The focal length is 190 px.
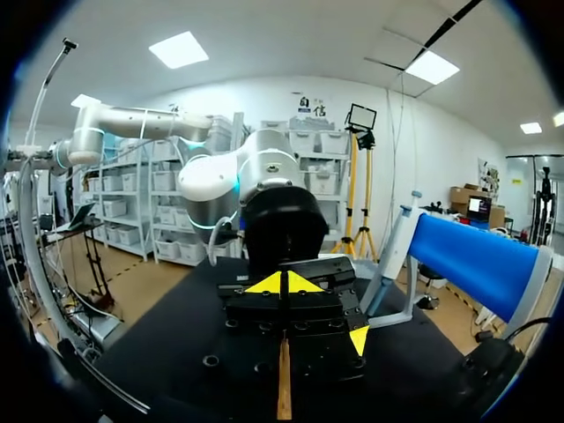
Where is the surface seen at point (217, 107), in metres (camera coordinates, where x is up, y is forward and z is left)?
(1.403, 2.252, 0.974)

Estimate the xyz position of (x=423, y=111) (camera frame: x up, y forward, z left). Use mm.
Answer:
(1566, 2157, -2285)

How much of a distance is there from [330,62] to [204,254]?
9.402ft

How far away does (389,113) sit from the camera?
2.192 meters

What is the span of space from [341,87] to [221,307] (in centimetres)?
279.6

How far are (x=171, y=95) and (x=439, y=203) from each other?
419.4cm

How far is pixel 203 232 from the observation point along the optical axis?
312 millimetres

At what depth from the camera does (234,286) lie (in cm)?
15.8

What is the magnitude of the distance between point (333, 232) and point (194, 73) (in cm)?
281.6

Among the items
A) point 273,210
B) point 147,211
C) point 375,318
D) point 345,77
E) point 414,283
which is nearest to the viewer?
point 273,210

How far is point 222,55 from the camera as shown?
1.604 m

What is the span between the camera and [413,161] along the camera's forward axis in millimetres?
2265

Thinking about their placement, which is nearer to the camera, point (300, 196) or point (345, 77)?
point (300, 196)

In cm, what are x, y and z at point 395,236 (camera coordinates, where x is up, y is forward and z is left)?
(-4.8, 25.4, -17.2)

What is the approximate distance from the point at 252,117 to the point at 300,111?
63.7cm

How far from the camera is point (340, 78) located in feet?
7.020

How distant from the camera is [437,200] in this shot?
2300mm

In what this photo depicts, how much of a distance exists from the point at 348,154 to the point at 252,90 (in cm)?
162.1

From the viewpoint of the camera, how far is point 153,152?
1.826 metres

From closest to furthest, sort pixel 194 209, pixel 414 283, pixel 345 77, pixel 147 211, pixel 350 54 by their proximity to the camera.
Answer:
pixel 194 209, pixel 414 283, pixel 350 54, pixel 345 77, pixel 147 211

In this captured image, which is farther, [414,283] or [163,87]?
[163,87]

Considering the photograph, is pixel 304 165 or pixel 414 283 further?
pixel 304 165

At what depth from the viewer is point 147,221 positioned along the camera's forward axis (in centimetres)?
212.1
